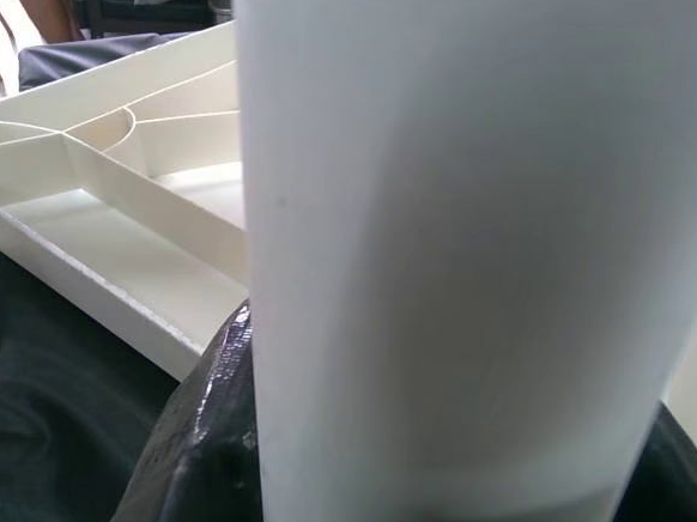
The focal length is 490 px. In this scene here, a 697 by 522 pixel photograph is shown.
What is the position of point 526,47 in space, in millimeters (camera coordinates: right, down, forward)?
(16, -19, 42)

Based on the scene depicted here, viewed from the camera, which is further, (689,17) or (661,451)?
(661,451)

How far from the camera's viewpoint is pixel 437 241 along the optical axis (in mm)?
49

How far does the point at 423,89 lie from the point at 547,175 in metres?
0.01

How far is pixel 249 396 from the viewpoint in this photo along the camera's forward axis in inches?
2.48

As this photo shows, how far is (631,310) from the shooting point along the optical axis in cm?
5.5

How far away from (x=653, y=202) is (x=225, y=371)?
5.5 cm

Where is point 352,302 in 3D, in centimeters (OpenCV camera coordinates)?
(0.0, 0.5, 5.5)

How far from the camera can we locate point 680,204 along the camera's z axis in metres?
0.05

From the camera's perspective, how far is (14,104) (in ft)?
0.73

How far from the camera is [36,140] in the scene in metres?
0.21

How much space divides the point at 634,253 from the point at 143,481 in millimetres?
62

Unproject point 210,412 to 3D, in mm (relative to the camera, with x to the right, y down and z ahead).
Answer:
(-17, 19, 61)

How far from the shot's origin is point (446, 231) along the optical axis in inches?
1.92

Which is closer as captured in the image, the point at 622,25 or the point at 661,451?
the point at 622,25

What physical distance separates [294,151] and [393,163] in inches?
0.47

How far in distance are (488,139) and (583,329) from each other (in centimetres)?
2.4

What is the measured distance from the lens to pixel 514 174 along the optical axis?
0.05 metres

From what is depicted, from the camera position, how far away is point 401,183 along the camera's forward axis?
1.89 inches
